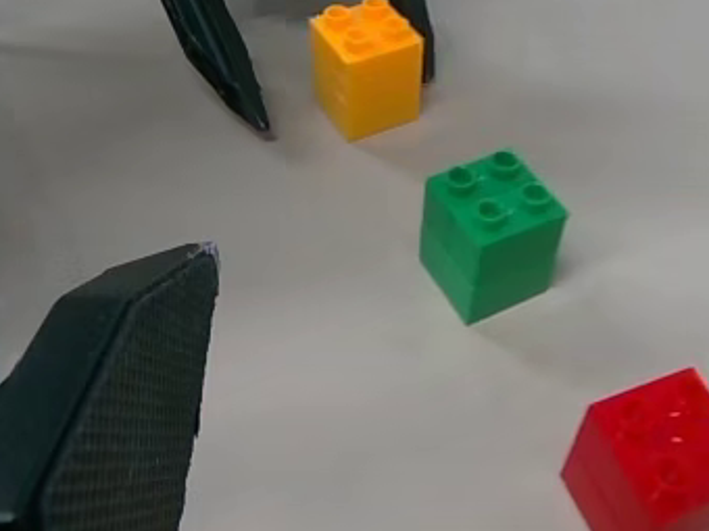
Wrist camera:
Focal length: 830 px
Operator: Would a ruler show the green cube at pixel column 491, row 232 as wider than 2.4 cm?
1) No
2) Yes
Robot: 2
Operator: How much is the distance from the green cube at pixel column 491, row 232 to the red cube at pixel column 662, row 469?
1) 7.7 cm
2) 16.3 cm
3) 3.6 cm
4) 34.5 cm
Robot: 1
